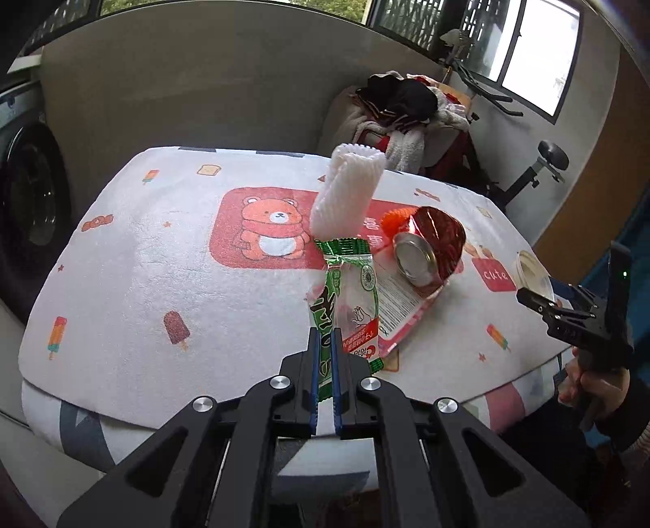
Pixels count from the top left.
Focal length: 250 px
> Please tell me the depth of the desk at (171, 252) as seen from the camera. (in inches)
Around 10.3 inches
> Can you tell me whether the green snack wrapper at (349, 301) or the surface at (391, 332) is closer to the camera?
The green snack wrapper at (349, 301)
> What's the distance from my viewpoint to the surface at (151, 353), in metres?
Around 0.180 metres
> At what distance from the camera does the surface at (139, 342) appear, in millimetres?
Around 182 millimetres
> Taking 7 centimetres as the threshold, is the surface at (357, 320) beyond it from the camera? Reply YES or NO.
YES
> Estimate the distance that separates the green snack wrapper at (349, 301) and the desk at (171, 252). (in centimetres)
Around 23.3 centimetres
